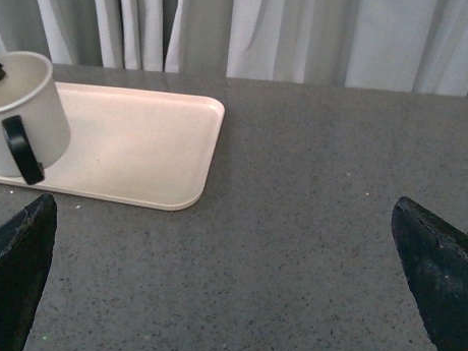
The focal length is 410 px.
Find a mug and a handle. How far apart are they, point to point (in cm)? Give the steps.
Mug: at (11, 117), depth ≈ 35.8 cm
Handle: at (32, 170), depth ≈ 36.4 cm
Difference in the image plane ≈ 5.0 cm
Depth difference = 36.4 − 35.8 = 0.6 cm
Straight-line distance = √(difference in the image plane² + depth difference²) = √(5.0² + 0.6²) = 5.0 cm
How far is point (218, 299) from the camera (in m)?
0.341
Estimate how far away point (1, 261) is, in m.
0.074
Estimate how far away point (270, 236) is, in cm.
39.8
